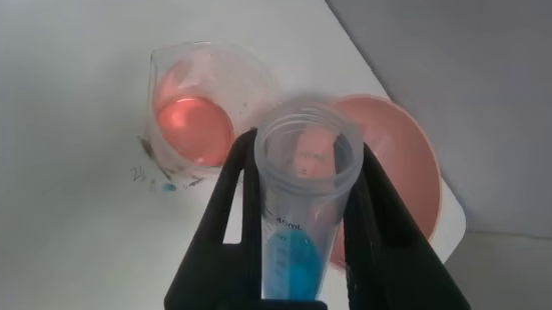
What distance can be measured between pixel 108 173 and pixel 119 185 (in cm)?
1.3

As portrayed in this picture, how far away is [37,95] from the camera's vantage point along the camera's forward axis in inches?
9.67

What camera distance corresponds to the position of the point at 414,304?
2.55 inches

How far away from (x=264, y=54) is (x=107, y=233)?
0.707 feet

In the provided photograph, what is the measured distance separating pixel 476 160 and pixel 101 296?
376mm

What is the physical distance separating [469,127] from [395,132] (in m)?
0.087

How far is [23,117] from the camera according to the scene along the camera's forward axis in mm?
240

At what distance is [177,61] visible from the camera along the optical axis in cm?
29.1

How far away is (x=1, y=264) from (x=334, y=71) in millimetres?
334

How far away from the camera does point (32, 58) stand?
0.812 ft

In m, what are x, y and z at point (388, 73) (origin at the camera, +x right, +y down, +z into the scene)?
(0.124, -0.090, 0.362)

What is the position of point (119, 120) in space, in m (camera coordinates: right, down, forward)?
(-0.129, -0.028, 0.266)

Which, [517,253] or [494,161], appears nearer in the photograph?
[494,161]

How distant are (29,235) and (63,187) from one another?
0.040 metres

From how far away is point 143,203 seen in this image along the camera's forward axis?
0.867 feet

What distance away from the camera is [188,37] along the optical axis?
0.979ft

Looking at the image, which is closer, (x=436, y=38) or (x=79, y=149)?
(x=79, y=149)

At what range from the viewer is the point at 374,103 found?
283mm

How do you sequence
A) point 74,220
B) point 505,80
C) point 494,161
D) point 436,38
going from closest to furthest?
1. point 74,220
2. point 505,80
3. point 436,38
4. point 494,161

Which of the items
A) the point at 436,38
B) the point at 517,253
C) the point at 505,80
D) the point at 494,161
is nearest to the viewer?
the point at 505,80

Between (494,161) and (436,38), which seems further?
(494,161)

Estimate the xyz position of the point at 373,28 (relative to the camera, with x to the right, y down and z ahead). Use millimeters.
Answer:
(101, -132, 339)

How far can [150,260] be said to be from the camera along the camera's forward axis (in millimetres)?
261
